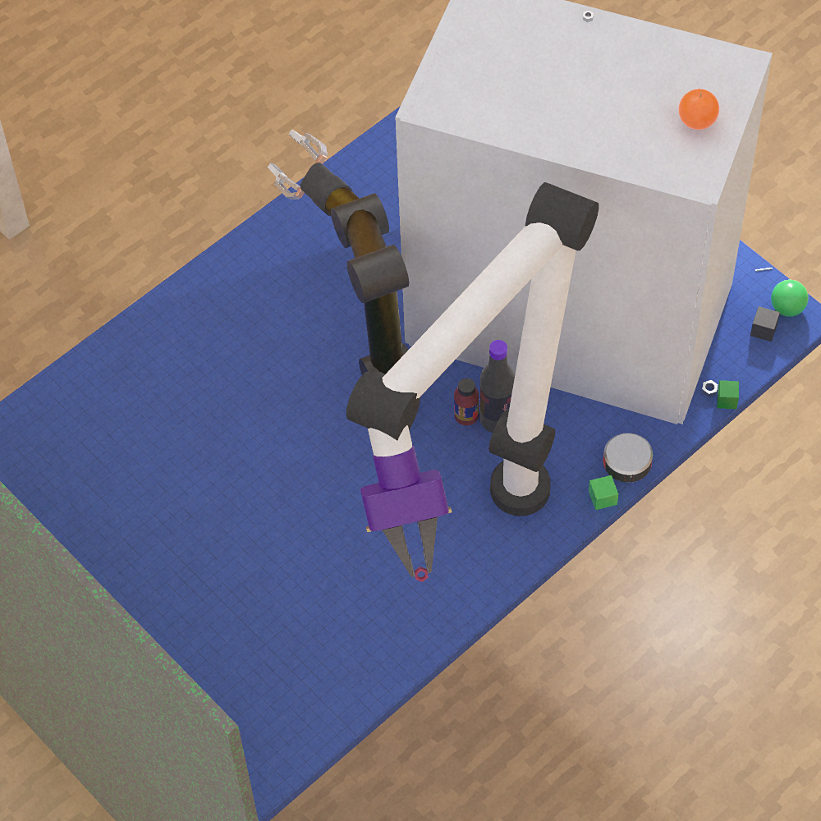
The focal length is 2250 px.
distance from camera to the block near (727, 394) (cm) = 395
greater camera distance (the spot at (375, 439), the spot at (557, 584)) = spot at (557, 584)
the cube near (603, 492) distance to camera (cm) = 385
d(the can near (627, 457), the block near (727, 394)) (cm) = 22
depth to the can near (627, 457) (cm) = 389
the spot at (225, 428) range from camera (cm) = 398
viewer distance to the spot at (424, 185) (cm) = 364
